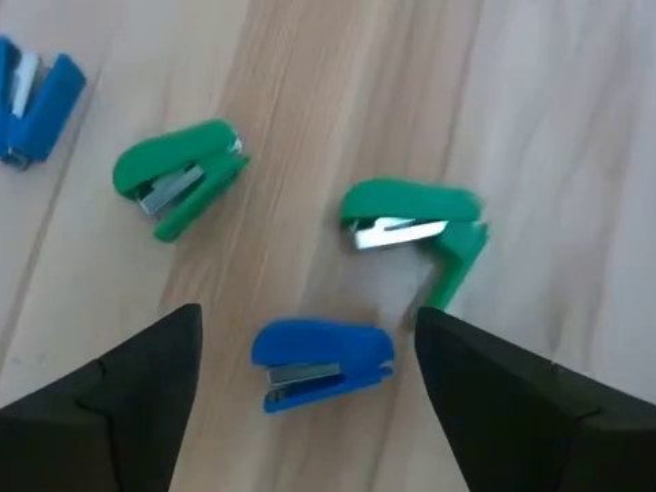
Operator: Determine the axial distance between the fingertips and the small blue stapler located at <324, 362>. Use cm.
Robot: 0.6 cm
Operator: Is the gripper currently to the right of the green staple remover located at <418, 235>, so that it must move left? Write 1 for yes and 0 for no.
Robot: 0
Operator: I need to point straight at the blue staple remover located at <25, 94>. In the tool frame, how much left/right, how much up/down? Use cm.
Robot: 8.8 cm to the left, 5.2 cm up
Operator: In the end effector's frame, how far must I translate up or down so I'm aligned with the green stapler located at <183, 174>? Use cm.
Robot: 3.0 cm up
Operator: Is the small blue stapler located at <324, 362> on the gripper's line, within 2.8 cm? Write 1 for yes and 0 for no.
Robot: 1
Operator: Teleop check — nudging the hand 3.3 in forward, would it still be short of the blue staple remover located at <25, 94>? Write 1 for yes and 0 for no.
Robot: 0
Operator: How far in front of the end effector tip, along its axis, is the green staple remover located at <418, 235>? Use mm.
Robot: 23 mm
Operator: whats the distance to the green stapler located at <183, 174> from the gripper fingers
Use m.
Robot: 0.058 m
